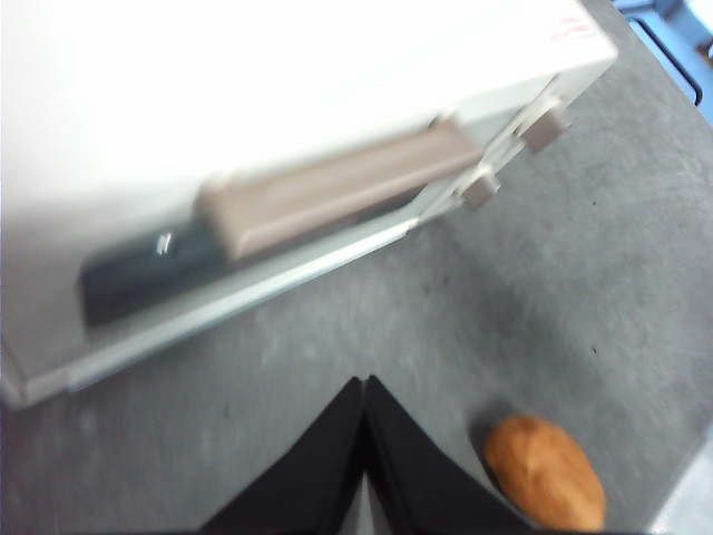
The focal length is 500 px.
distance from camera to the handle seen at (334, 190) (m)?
0.203 m
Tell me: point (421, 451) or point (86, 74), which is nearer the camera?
point (421, 451)
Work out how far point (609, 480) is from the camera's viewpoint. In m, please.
0.431 m
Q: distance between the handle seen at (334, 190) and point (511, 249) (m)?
0.345 m
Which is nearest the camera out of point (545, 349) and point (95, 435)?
point (95, 435)
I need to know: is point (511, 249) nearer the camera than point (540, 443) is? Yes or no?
no
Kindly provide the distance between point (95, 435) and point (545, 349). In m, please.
0.367 m
